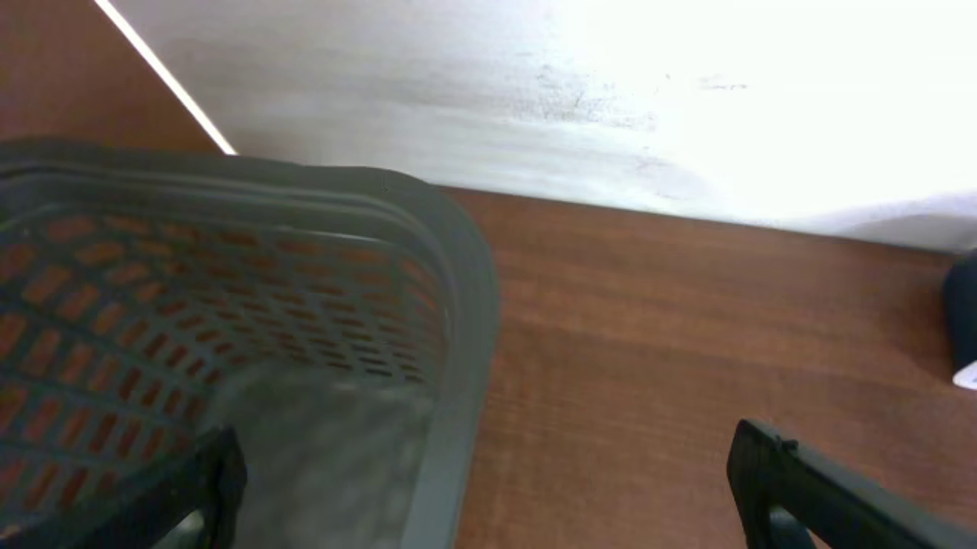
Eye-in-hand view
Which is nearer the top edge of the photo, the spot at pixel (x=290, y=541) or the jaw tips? The jaw tips are closer to the top edge than the spot at pixel (x=290, y=541).
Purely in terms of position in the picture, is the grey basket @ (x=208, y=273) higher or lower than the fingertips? In the picture, the grey basket @ (x=208, y=273) appears higher than the fingertips.
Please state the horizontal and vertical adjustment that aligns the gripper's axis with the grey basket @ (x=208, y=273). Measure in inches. The sideways and vertical offset from the gripper's axis to the grey basket @ (x=208, y=273) is 7.1 in to the left and 2.6 in down.
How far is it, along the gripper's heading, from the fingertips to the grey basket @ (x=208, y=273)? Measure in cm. Depth-wise, along the approach, the grey basket @ (x=208, y=273) lies in front of the fingers by 21.3 cm.
